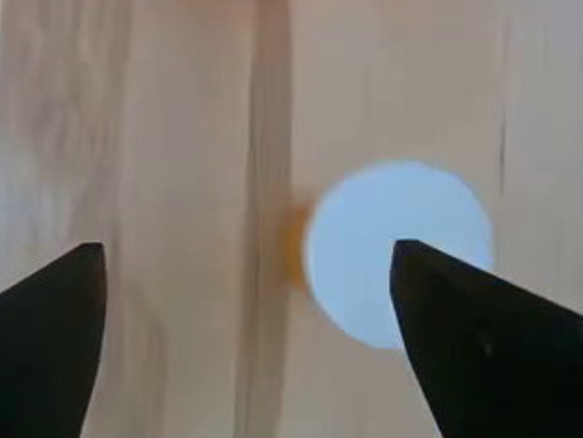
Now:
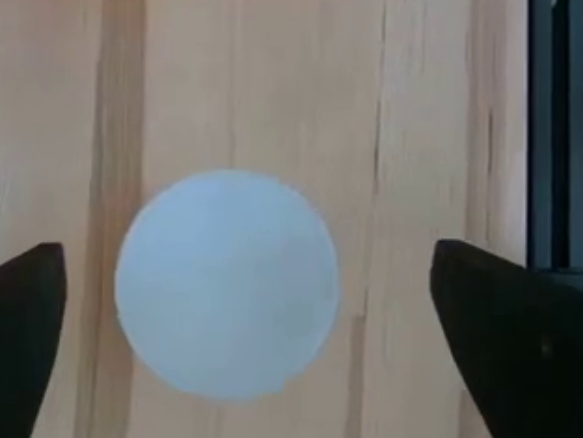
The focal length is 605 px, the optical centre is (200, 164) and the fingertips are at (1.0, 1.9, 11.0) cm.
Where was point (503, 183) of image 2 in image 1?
out of view
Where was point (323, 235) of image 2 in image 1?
[479, 221]
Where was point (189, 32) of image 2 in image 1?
[328, 51]
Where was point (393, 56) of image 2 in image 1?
[517, 67]
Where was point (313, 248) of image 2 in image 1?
[472, 232]
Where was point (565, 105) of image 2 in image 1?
out of view
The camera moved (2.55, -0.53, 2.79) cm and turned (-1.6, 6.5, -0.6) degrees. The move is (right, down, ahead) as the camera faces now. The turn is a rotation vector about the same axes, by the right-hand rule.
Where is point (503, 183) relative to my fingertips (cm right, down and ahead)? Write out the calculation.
Match in image 1: out of view, so can't triangulate
Estimated depth ~ 20.5 cm
Right of the camera = (x - centre x) * depth / focal length = (503 - 200) * 20.5 / 605 = 10.3 cm
Down from the camera = (y - centre y) * depth / focal length = (183 - 164) * 20.5 / 605 = 0.6 cm
From the fingertips = (right, down, depth) - fingertips = (10.3, 0.6, 20.5) - (1.0, 1.9, 11.0) = (9.3, -1.3, 9.5) cm
Between the fingers? no
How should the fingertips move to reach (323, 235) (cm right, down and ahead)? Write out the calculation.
Match in image 1: (479, 221)
Lens distortion: small
Without the rotation = (479, 221) rotated by (1.6, -6.5, 0.6) degrees = (399, 204)
Parallax in x = 399 - 323 = 76 px
Pixels from centre = 399 - 200 = 199 px
Depth = (focal length * move right - pixels from centre * move ahead) / parallax = (605 * 2.55 - 199 * 2.79) / 76 = (1542.75 - 555.21) / 76 = 987.54 / 76 = 13.0 cm
Right of the camera = (x - centre x) * depth / focal length = (323 - 200) * 13.0 / 605 = 2.6 cm
Down from the camera = (y - centre y) * depth / focal length = (235 - 164) * 13.0 / 605 = 1.5 cm
From the fingertips = (right, down, depth) - fingertips = (2.6, 1.5, 13.0) - (1.0, 1.9, 11.0) = (1.6, -0.4, 2.0) cm
Between the fingers? no
